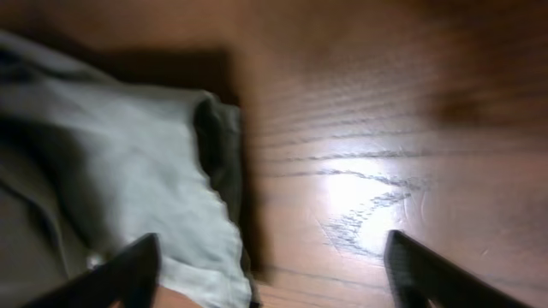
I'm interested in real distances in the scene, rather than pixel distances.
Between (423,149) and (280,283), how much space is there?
14.6 cm

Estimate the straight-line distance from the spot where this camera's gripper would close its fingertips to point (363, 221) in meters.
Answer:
0.09

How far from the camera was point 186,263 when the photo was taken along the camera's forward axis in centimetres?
23.6

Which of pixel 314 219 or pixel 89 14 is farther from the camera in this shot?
pixel 89 14

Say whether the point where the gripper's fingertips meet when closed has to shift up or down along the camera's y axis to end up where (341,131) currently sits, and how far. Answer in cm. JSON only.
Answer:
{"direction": "up", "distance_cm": 4.6}

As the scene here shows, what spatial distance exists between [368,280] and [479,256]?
0.208 feet

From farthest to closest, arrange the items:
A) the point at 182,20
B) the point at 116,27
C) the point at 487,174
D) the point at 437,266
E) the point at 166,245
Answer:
the point at 166,245, the point at 116,27, the point at 182,20, the point at 487,174, the point at 437,266

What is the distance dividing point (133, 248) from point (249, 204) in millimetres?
121

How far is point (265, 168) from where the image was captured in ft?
0.59

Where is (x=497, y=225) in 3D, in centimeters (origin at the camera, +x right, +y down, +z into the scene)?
(10.7, 3.4, 13.0)

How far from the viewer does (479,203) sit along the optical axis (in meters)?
0.13

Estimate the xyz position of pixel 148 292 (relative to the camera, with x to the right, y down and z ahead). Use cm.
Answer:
(-3.8, 4.3, 8.5)

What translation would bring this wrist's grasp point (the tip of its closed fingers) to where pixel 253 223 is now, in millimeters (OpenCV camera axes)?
(-13, 17, 107)

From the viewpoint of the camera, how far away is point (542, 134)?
0.11m

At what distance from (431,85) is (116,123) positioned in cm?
18.6

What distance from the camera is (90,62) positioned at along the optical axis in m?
0.22

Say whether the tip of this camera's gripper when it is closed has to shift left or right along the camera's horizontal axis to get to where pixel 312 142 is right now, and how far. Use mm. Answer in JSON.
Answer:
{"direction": "right", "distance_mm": 24}

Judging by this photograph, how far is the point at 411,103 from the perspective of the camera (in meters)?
0.13

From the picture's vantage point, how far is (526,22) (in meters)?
0.10

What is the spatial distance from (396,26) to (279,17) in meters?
0.06

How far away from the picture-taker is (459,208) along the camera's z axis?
0.14 m

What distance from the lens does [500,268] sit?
0.450ft

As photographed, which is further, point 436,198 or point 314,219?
point 314,219

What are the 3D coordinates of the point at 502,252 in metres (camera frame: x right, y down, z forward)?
(0.112, 0.049, 0.134)

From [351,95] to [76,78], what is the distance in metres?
0.20

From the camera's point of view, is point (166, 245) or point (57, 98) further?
point (166, 245)

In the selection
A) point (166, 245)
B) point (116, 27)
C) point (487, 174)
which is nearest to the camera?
point (487, 174)
